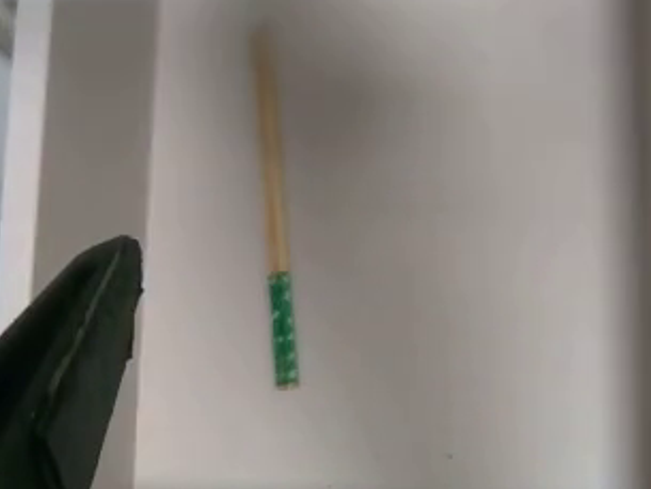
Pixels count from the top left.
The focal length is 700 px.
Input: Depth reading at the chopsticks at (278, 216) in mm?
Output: About 450 mm
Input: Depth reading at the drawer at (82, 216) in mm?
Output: About 370 mm
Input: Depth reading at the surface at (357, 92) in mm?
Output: About 463 mm
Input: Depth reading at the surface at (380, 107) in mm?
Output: About 459 mm
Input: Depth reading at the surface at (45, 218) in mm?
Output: About 334 mm
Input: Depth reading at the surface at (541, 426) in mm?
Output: About 413 mm
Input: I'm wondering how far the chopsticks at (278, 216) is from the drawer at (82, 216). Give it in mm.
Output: About 126 mm
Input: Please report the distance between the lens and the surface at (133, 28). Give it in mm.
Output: About 438 mm
